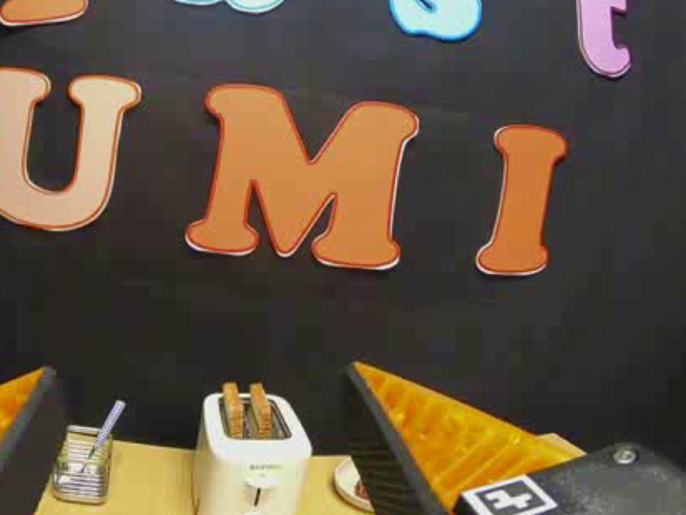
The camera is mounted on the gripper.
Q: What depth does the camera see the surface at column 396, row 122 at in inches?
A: around 32.6 inches
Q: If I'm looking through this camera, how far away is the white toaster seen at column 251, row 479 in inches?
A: around 20.8 inches
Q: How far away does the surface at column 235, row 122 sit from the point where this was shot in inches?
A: around 30.3 inches
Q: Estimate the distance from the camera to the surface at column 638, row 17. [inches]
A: around 37.9 inches
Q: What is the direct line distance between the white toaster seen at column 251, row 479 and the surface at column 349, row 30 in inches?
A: around 29.3 inches
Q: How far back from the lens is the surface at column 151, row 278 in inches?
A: around 30.5 inches
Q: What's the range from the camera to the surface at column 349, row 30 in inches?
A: around 31.7 inches
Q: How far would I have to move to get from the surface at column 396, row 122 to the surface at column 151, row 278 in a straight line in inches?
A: around 18.3 inches
